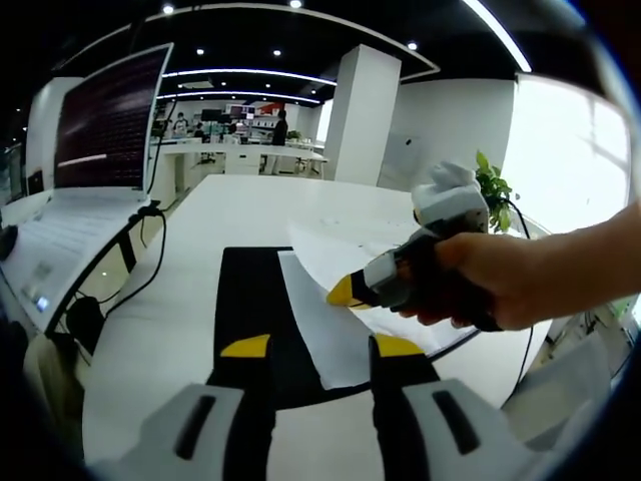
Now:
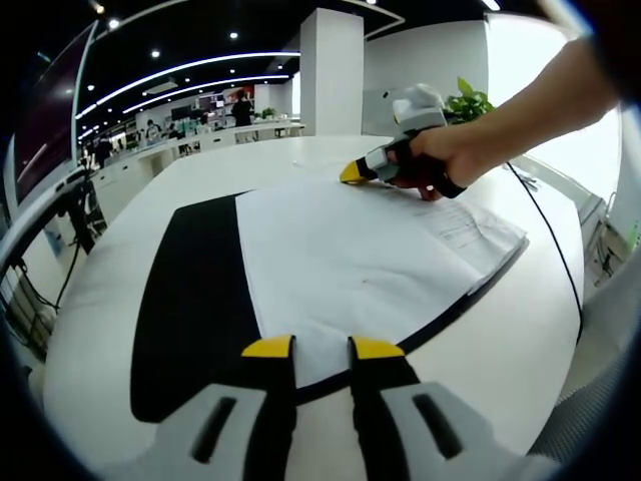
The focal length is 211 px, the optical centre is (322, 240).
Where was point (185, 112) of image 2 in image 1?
[215, 115]
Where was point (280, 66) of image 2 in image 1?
[314, 91]
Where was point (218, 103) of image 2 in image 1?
[249, 115]
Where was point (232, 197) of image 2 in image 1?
[275, 251]
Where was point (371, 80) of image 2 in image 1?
[397, 124]
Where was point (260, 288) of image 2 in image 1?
[306, 336]
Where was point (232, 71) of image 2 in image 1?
[268, 86]
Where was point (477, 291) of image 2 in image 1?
[434, 356]
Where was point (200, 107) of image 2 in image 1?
[230, 114]
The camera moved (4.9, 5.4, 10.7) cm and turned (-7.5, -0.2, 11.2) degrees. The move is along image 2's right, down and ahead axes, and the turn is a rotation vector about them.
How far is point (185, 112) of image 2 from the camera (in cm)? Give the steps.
In image 1: (215, 115)
Lens distortion: too large to triangulate
Depth ≈ 381.0 cm
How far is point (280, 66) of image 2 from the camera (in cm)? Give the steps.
In image 1: (314, 91)
Lens distortion: too large to triangulate
Depth ≈ 473.1 cm
